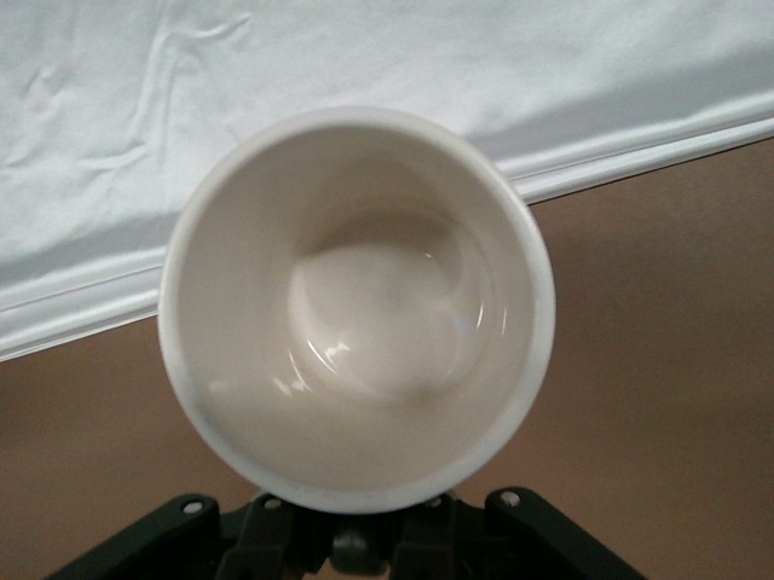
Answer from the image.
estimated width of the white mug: 9.4 cm.
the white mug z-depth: 19.2 cm.
